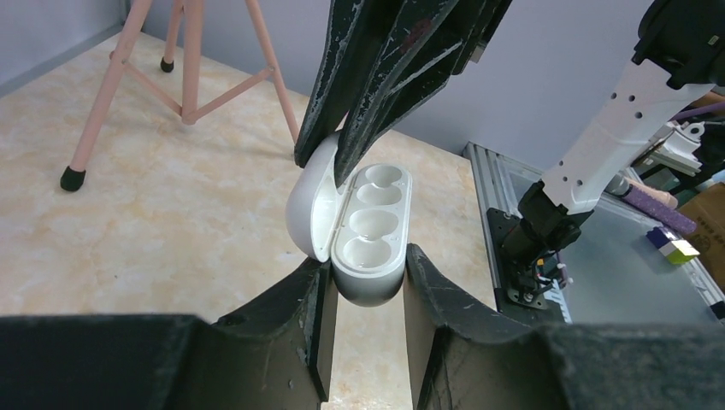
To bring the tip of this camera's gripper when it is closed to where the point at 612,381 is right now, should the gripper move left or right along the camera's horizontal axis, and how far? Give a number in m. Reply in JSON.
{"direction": "right", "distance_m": 0.021}

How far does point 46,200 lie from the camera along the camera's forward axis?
0.393 m

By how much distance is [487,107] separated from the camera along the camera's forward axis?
0.779 m

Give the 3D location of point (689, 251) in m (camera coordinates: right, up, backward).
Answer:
(0.694, -0.101, -0.789)

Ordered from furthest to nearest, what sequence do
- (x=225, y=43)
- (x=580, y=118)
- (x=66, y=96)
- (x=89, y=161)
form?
(x=580, y=118)
(x=225, y=43)
(x=66, y=96)
(x=89, y=161)

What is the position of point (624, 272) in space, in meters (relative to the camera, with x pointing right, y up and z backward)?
(0.497, -0.130, -0.710)

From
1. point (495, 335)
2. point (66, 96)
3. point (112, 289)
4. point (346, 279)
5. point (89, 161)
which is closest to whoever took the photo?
point (495, 335)

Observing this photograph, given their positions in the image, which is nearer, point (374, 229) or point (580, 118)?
point (374, 229)

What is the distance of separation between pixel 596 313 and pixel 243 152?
61.5cm

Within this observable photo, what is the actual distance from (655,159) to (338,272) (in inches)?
58.14

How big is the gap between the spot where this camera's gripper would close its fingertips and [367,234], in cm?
2.2

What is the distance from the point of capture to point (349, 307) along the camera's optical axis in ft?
1.444

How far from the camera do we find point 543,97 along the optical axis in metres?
0.754

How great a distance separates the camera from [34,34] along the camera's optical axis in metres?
0.526

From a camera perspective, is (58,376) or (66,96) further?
(66,96)

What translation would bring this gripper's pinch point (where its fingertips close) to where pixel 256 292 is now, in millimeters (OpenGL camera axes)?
(-125, -78, -261)

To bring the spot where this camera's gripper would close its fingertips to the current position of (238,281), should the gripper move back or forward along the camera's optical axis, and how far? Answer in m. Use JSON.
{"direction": "forward", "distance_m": 0.263}

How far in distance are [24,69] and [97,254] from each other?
1.180ft

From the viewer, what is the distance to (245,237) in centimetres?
45.4

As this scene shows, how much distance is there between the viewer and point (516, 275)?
57.3cm

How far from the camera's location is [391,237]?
0.404 feet

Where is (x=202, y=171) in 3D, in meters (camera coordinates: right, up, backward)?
(-0.226, 0.046, -0.500)

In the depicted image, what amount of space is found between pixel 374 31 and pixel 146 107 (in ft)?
1.777

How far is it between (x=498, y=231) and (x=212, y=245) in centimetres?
45.4

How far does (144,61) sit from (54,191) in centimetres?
31.7

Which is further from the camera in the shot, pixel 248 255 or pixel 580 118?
pixel 580 118

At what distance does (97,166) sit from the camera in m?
0.445
